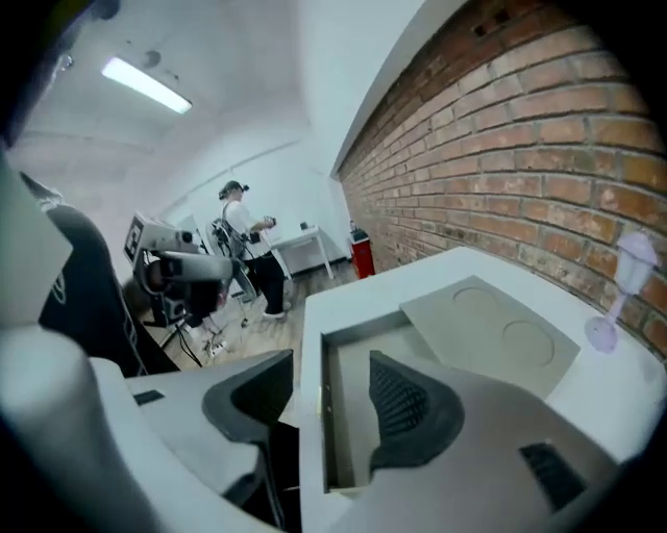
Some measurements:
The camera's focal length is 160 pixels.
[request] What's the as-the-crow-flies distance from the spot at pixel [437, 211] to the spot at pixel [433, 273]? In millimeters, please.
[reply] 341 mm
[request] Which is farther out, the spot at pixel [268, 181] or the spot at pixel [437, 211]?
[reply] The spot at pixel [268, 181]
[request] Which lies at a shorter distance from the camera: the spot at pixel [273, 324] or the spot at pixel [190, 251]?
[reply] The spot at pixel [190, 251]
[request] For this photo, is the spot at pixel [347, 195] or the spot at pixel [433, 273] closer to the camera?
[reply] The spot at pixel [433, 273]
[request] The spot at pixel [315, 369] is how far from the camera? In millimeters, please.
[reply] 248 mm
[request] Report the point-to-point distance between the spot at pixel [315, 369] and the spot at pixel [347, 195]. In millimeters, please.
[reply] 2154 mm
